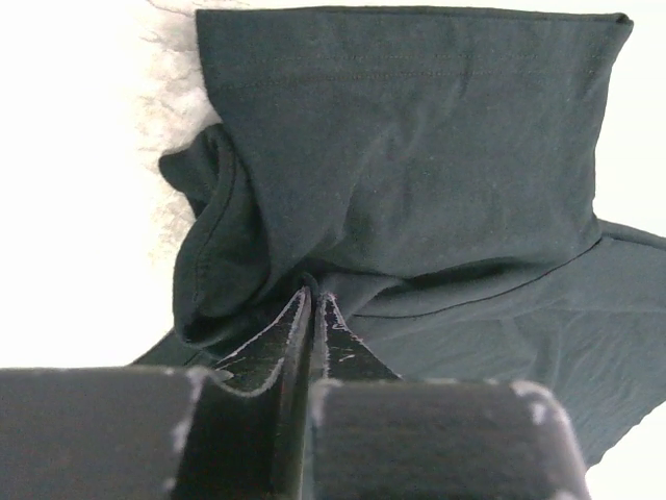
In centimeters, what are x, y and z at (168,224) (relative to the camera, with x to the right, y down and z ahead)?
(-6.6, -1.1, 16.3)

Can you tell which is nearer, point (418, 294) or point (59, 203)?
point (59, 203)

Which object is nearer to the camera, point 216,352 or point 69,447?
point 69,447

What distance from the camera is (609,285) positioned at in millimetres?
297

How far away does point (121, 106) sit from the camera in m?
0.134

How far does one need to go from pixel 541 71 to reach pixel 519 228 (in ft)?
0.266

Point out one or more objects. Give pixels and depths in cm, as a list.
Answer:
- shirt [416, 156]: 18.7 cm

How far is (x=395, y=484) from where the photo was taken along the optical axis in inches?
1.13

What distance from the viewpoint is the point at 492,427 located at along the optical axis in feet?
0.102

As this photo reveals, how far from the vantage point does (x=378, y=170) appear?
7.13 inches

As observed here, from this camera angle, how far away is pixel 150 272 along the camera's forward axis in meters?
0.172

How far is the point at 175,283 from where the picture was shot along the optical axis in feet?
0.532

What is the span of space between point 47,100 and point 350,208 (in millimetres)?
116

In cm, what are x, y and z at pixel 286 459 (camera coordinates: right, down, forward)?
(-0.8, 3.7, 7.2)

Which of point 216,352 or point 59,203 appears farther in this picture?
point 216,352

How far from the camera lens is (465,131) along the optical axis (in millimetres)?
189

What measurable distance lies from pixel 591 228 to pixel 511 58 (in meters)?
0.135

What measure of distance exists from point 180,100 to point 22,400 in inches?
5.04
